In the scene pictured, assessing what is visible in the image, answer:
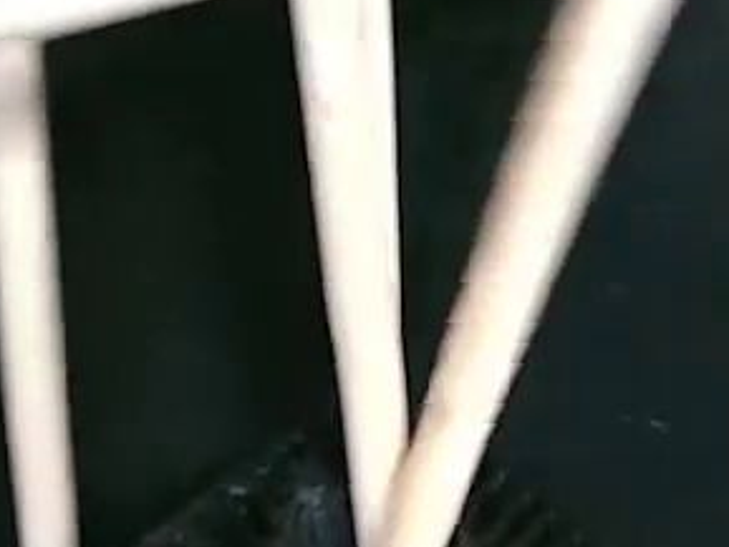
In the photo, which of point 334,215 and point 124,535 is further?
point 124,535

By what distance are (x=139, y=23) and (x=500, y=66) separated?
0.04m

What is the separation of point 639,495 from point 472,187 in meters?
0.04

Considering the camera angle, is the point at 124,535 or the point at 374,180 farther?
the point at 124,535

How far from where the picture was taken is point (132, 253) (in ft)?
0.41

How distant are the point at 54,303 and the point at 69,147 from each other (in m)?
0.02

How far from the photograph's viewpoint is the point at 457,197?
12.1 centimetres

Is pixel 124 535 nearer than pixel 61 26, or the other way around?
pixel 61 26

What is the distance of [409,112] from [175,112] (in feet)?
0.08

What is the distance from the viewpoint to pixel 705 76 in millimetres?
116

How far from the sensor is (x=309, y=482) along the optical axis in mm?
117

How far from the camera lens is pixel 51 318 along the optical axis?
4.93 inches

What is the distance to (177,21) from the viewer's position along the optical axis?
0.12 metres

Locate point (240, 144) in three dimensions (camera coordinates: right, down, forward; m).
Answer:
(-0.013, -0.013, 0.120)

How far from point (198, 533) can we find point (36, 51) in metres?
0.05

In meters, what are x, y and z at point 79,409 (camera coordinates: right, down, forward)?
(-0.032, 0.015, 0.130)

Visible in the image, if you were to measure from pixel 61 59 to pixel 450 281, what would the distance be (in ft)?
0.15

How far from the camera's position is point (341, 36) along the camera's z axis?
10.5 cm

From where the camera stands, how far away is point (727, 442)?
130 mm

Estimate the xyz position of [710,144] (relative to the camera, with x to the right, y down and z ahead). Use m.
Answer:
(0.036, -0.014, 0.118)

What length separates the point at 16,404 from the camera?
0.13 metres
